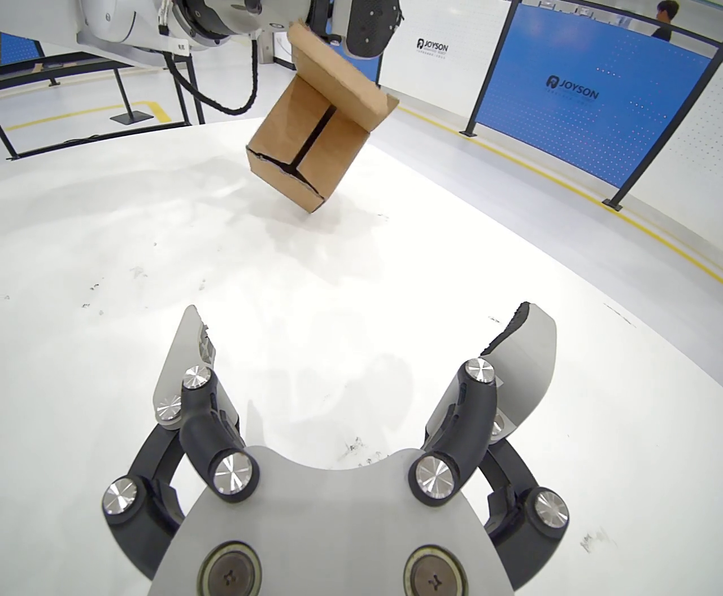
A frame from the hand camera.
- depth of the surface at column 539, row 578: 5.1 in.
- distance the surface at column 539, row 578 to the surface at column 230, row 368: 8.8 in.
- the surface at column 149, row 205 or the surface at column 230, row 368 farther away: The surface at column 149, row 205.
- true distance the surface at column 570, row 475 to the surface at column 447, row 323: 5.2 in.
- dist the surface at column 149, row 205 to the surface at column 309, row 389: 11.5 in.
